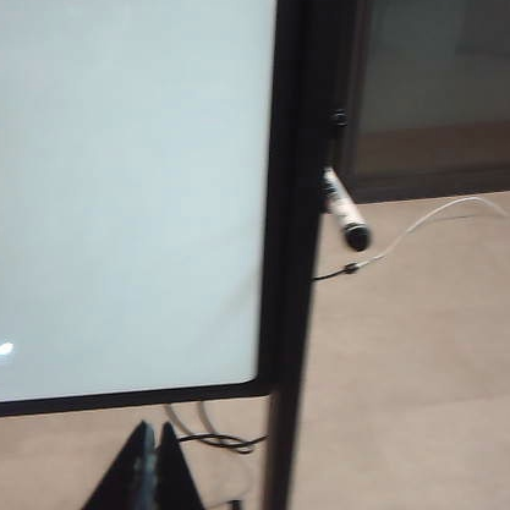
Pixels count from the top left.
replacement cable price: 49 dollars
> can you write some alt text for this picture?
a slightly blurry view of a pale panel in a dark frame above a beige floor, with some cables lying about.
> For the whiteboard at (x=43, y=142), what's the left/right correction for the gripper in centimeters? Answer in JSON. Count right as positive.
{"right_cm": -9.6}
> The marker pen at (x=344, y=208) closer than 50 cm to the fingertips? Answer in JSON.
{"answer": true}
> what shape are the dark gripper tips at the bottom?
pointed, like narrow triangles
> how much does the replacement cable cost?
the replacement cable costs 49 dollars.
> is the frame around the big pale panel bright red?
no, it's black
